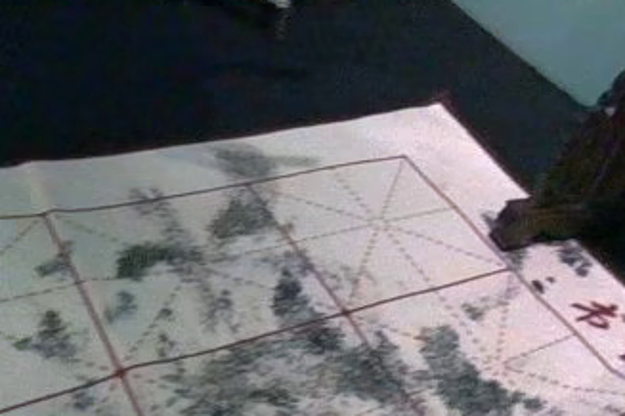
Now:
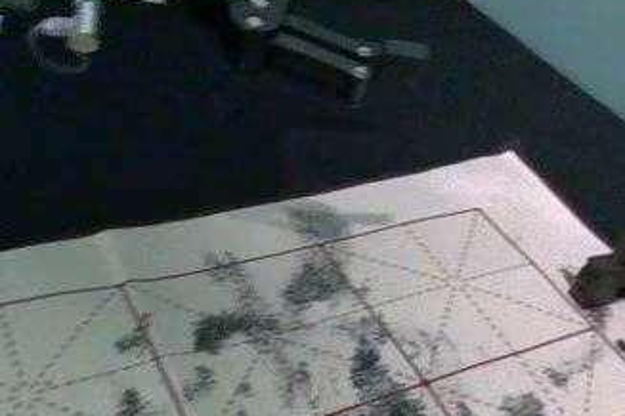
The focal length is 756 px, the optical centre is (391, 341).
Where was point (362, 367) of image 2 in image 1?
[284, 297]
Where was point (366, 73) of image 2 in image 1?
[288, 3]
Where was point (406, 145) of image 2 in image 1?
[336, 94]
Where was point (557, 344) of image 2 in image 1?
[475, 282]
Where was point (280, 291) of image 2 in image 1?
[205, 225]
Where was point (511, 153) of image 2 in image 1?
[438, 105]
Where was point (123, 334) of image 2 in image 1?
[45, 260]
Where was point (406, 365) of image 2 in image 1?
[327, 296]
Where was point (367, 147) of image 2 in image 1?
[297, 94]
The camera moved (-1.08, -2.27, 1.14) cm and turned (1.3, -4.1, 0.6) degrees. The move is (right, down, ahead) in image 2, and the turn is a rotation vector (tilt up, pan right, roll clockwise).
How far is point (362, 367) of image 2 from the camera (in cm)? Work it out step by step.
In image 1: (284, 297)
Lens distortion: small
Corrected for the turn = (284, 297) rotated by (-1.3, 4.1, -0.6) degrees = (338, 315)
Disparity in y = 315 − 367 = -52 px
Pixels from centre = 315 − 341 = -26 px
Depth = (focal length × move down − pixels from centre × move ahead) / disparity = (756 × (-2.27) − (-26) × 1.14) / (-52) = (-1716.12 − (-29.64)) / (-52) = -1686.48 / (-52) = 32.4 cm
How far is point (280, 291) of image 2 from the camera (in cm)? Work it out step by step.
In image 1: (205, 225)
Lens distortion: small
Corrected for the turn = (205, 225) rotated by (-1.3, 4.1, -0.6) degrees = (261, 246)
Disparity in y = 246 − 291 = -45 px
Pixels from centre = 246 − 341 = -95 px
Depth = (focal length × move down − pixels from centre × move ahead) / disparity = (756 × (-2.27) − (-95) × 1.14) / (-45) = (-1716.12 − (-108.3)) / (-45) = -1607.82 / (-45) = 35.7 cm
